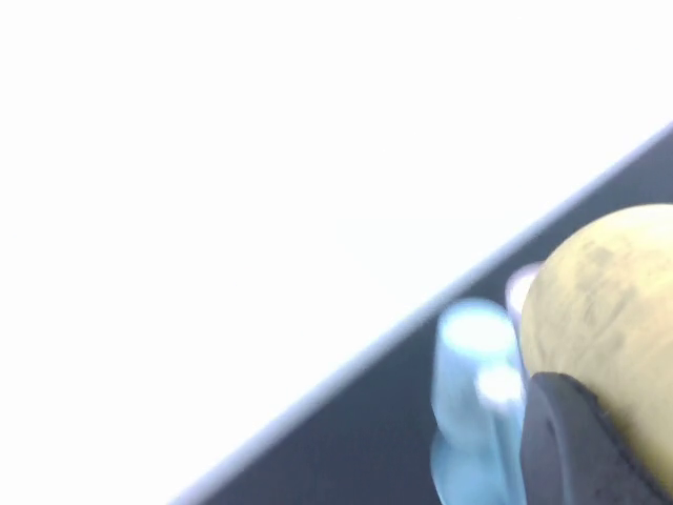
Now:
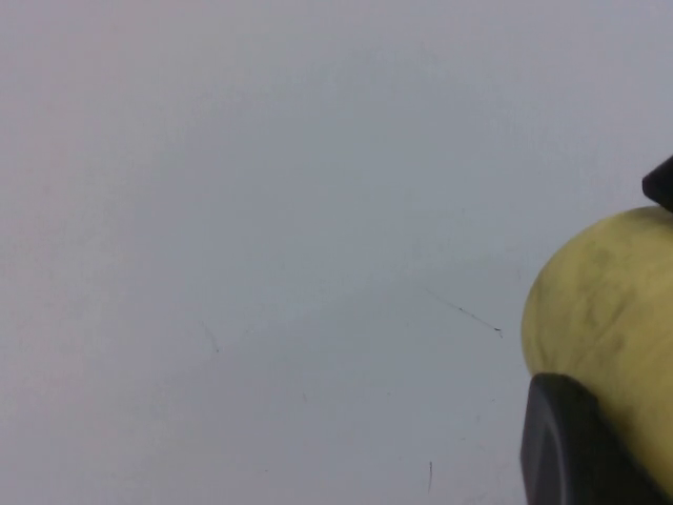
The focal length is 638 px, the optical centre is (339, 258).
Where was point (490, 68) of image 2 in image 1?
out of view
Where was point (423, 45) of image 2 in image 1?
out of view
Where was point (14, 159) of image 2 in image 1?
out of view
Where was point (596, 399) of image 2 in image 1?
on the gripper
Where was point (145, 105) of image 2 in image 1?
out of view
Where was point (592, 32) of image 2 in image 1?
out of view
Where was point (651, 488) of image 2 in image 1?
on the gripper
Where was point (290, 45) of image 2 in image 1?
out of view
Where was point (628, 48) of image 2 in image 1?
out of view
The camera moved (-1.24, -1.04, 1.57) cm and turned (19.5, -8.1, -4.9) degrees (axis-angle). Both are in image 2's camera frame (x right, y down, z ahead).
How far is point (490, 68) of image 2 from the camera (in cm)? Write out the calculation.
Same point in image 1: out of view, so can't triangulate
Depth ≈ 49.7 cm
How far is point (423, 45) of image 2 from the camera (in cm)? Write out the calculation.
Same point in image 1: out of view, so can't triangulate
Depth ≈ 48.6 cm
